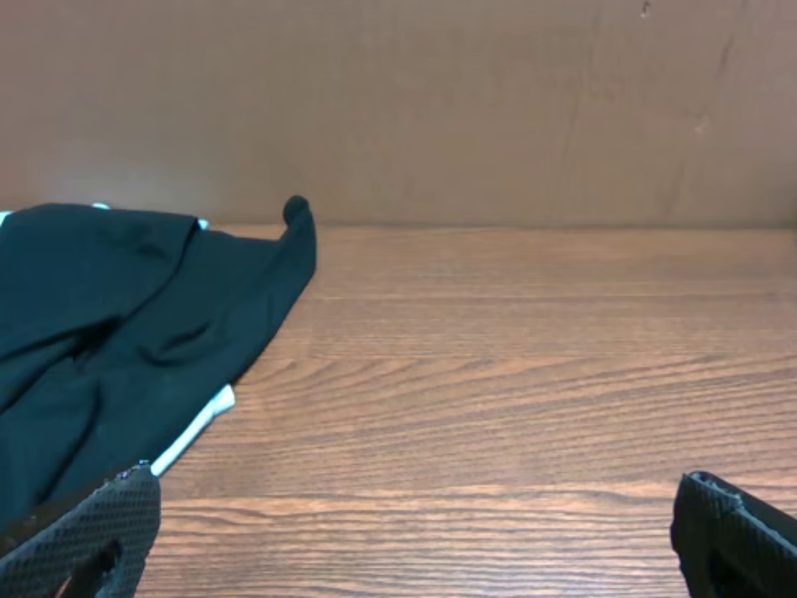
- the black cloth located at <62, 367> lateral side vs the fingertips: left
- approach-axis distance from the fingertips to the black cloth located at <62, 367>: 203 millimeters
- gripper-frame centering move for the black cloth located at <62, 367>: left: 218 millimeters, down: 108 millimeters
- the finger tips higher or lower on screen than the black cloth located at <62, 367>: lower
